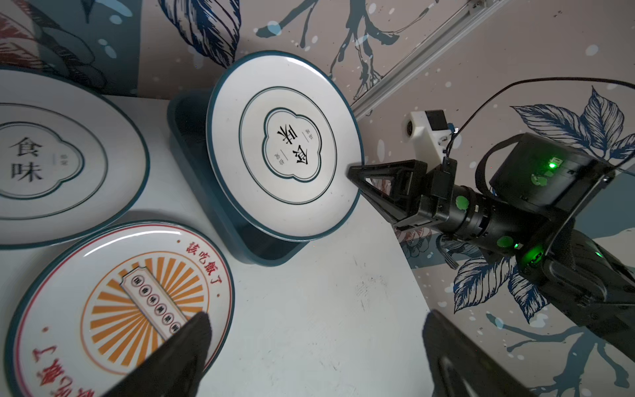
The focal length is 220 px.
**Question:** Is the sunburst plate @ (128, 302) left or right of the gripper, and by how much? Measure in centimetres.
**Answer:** It's 19.5 centimetres to the left.

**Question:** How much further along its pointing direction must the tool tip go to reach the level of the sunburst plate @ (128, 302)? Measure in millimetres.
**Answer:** It's 102 millimetres.

